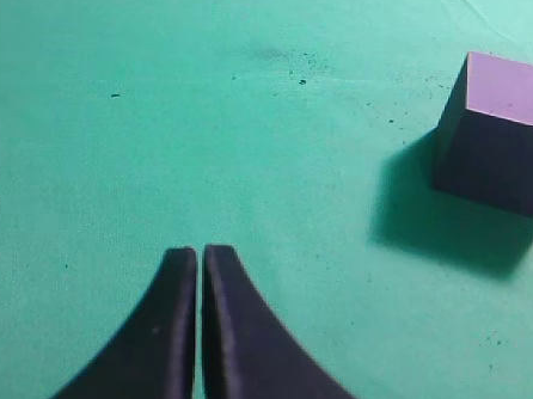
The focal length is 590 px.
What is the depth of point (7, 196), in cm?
32.2
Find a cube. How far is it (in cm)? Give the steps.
Location: (506, 134)
Edges: (493, 205), (526, 63)
Size in the image = sqrt((526 - 493)^2 + (205 - 63)^2) = 146 px
Real size: about 8.1 cm
Depth = focal length * real size / size in the image = 590 * 8.1 / 146 = 32.7 cm
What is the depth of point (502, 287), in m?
0.289
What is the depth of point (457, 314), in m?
0.275
